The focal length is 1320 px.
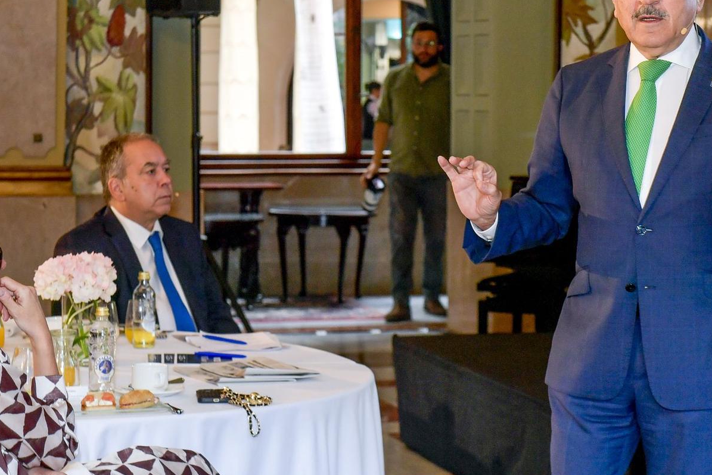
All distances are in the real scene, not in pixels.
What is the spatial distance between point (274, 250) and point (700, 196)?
7.83 m

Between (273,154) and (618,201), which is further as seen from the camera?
(273,154)

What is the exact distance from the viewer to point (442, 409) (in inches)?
207

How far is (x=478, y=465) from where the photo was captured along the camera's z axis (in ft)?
16.0

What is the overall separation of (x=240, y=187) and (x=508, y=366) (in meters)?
4.86

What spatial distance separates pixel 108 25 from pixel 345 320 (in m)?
2.69

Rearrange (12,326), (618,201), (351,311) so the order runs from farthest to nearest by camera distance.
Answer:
1. (351,311)
2. (12,326)
3. (618,201)

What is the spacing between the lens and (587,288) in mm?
2620

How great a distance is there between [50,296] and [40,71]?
437 cm

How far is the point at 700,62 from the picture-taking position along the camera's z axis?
2495mm

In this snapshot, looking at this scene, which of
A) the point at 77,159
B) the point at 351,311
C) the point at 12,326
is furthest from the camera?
the point at 351,311

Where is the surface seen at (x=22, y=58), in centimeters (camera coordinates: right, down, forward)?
(-181, -97, 719)

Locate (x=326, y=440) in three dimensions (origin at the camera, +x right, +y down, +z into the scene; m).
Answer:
(-0.06, 0.44, 2.86)

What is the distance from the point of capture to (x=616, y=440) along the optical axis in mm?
2590

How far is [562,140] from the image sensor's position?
8.85ft

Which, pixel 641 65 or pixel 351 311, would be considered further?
pixel 351 311

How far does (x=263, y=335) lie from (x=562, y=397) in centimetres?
117

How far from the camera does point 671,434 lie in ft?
8.22

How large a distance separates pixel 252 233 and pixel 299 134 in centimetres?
152

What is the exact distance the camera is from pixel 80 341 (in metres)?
3.08

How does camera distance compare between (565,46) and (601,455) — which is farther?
(565,46)

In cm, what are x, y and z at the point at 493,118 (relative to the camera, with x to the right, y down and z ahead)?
(82, -70, 782)

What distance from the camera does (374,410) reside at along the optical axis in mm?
3061
